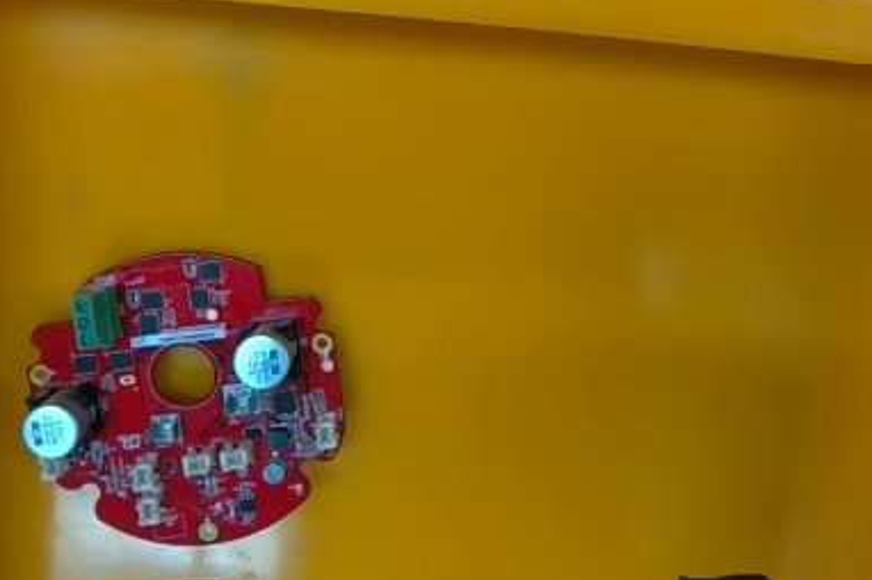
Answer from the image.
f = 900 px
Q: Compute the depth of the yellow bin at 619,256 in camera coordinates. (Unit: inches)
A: 10.9 in
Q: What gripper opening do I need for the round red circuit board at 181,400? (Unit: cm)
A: 9.0 cm
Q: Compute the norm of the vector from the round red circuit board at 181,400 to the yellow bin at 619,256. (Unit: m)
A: 0.140 m
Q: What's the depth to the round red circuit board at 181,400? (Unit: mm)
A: 270 mm
